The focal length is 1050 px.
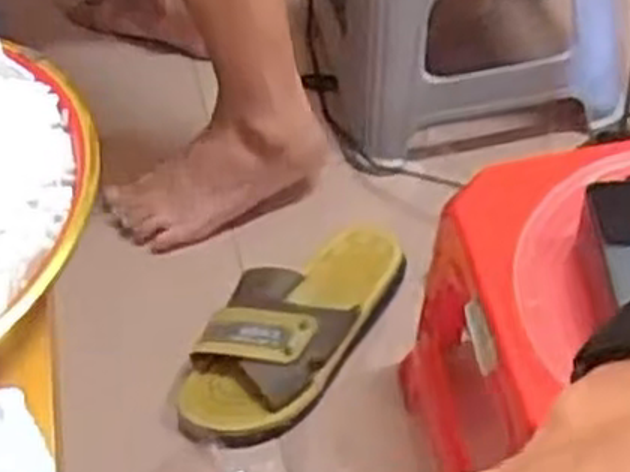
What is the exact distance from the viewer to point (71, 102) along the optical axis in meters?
0.440

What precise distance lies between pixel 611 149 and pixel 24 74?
0.450m

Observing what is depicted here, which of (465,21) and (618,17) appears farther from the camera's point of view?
(465,21)

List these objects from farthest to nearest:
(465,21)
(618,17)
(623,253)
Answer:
1. (465,21)
2. (618,17)
3. (623,253)

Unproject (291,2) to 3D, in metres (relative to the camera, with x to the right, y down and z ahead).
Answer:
(-0.029, -0.296, 1.301)

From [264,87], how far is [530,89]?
0.294 metres

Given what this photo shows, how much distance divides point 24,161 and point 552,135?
839 millimetres

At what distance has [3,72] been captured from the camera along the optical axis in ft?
1.481

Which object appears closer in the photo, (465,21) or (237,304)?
(237,304)

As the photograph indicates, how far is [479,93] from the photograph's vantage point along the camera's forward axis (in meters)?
1.081

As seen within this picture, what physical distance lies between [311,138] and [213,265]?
16.5 cm

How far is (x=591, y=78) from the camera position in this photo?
1.103 meters

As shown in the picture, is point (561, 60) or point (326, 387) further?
point (561, 60)

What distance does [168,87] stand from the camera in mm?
1248

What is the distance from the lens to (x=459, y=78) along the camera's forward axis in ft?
3.489

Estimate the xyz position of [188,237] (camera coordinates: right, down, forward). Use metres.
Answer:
(-0.130, 0.000, 1.070)

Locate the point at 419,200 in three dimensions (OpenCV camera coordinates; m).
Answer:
(0.110, -0.040, 1.113)

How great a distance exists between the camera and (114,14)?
1.273 m

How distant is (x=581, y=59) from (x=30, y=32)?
655 mm

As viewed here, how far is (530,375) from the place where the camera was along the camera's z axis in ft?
2.123

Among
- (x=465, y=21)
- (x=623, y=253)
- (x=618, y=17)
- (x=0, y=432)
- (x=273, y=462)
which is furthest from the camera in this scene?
(x=465, y=21)

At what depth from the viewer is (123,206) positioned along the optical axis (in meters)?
1.058

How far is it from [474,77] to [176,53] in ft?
1.286
